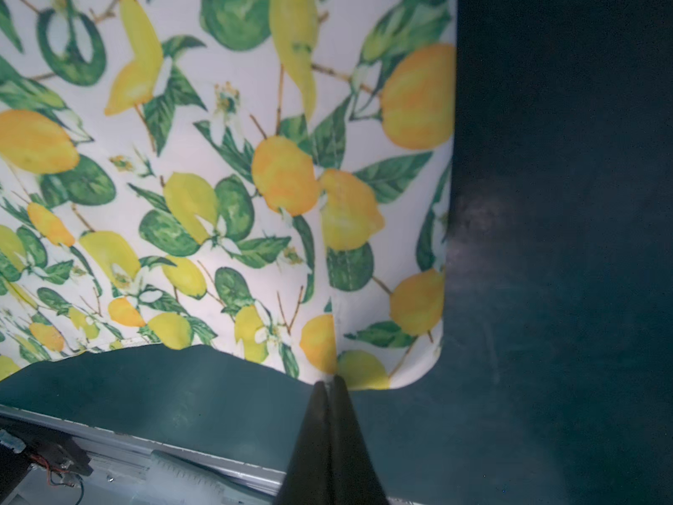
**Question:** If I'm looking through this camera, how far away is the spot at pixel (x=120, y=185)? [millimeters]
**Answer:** 96 mm.

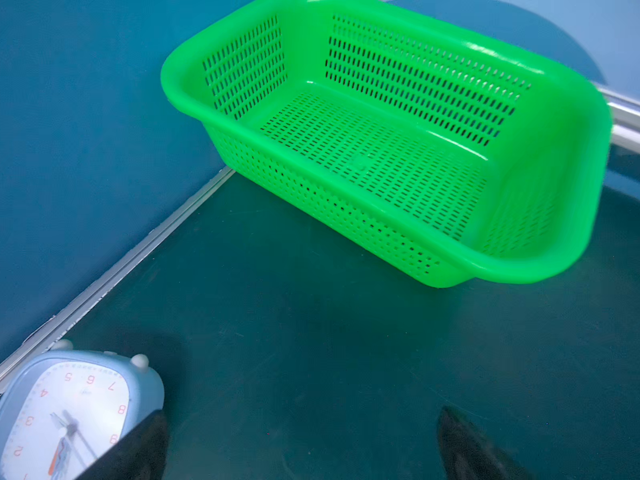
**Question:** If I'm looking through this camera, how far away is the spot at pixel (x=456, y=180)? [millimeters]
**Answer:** 323 mm.

